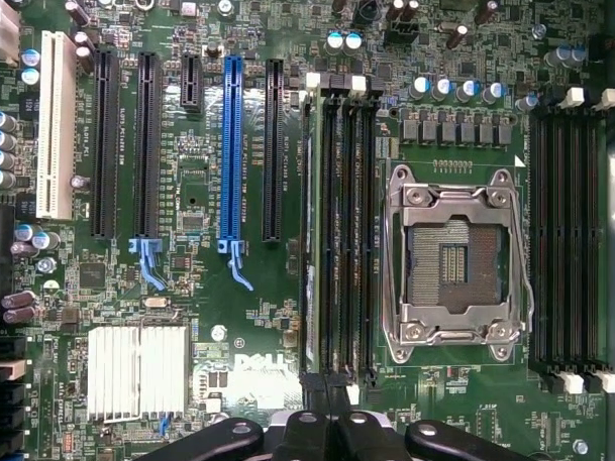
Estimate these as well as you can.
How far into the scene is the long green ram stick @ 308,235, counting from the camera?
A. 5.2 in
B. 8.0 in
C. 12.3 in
B.
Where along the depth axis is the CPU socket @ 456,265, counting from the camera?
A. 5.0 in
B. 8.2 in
B.
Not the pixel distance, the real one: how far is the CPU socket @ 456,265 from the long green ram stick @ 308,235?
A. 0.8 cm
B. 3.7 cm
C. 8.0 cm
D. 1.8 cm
C.
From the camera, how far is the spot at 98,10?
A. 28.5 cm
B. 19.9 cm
B.
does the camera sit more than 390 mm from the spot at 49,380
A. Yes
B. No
B.
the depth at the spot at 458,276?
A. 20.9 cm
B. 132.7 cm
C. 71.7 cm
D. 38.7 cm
A.
